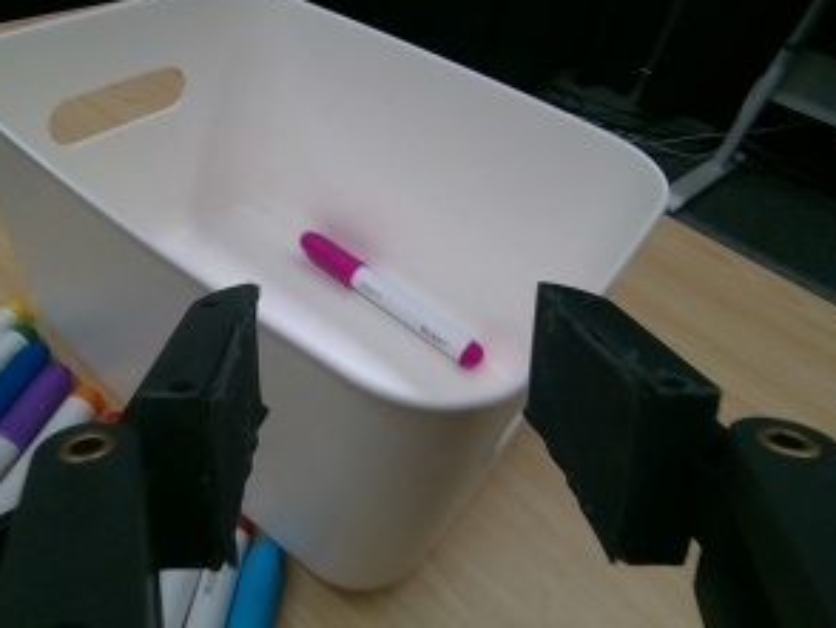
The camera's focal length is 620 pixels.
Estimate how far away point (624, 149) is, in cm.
25.2
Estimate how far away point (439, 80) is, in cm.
29.7
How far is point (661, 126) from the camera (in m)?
1.995
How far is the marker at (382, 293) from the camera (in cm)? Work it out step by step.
Actual size ≈ 12.8 cm
Opposite edges: (301, 238), (478, 358)
Apparent size = √((478 − 301)² + (358 − 238)²) = 214 px
Depth = focal length × actual size / apparent size = 620 × 12.8 / 214 = 37.1 cm
